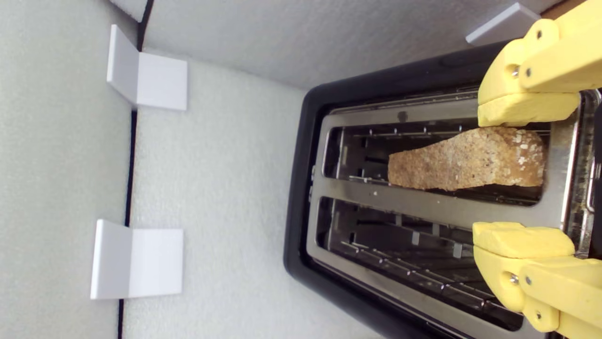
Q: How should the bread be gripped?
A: Gently, by its two flat faces.
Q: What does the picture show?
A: A yellow two-fingered gripper is over a black and silver two-slot toaster with a slice of bread in one slot, beside pale panels with white brackets.
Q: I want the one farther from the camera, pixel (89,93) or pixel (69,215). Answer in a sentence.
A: I think pixel (89,93).
